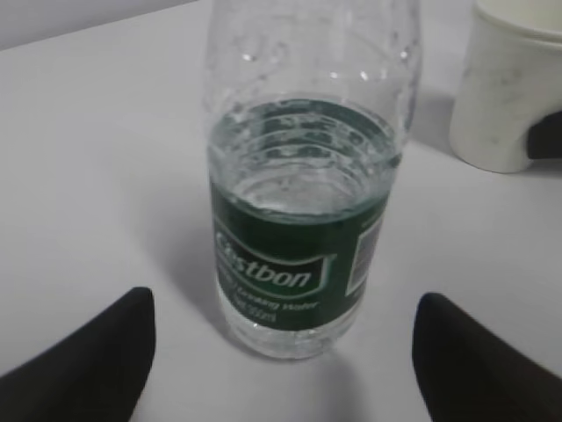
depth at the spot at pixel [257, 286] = 0.129 m.
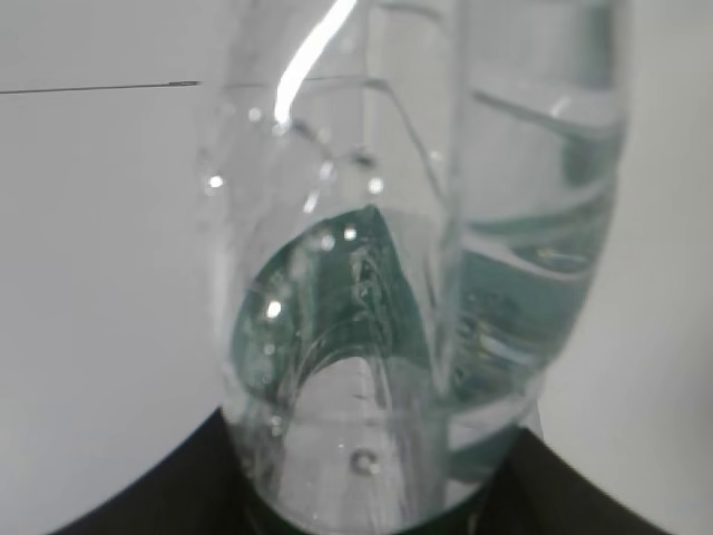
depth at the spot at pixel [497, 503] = 0.081 m.
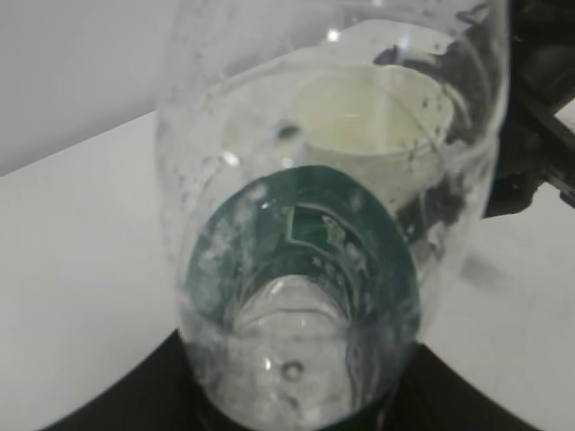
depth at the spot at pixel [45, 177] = 0.374 m.
